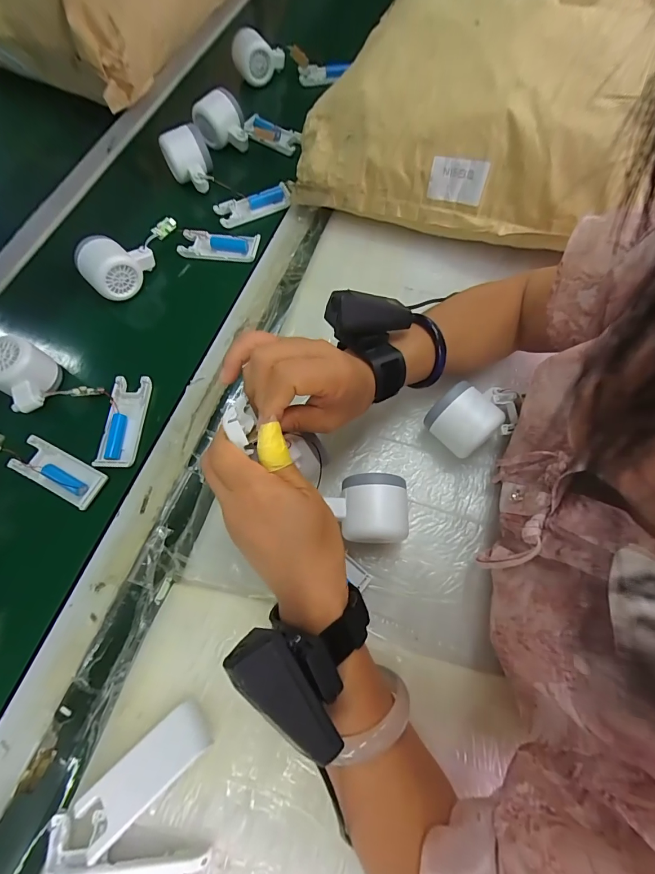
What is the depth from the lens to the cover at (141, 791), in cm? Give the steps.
Edges: (209, 729), (85, 855)
True span across the view ≈ 13.1 cm
Apparent span = √((209 - 85)² + (855 - 729)²) = 177 px
Focal length ≈ 380 px
Distance = focal length × true span / apparent span = 380 × 13.1 / 177 = 28.1 cm
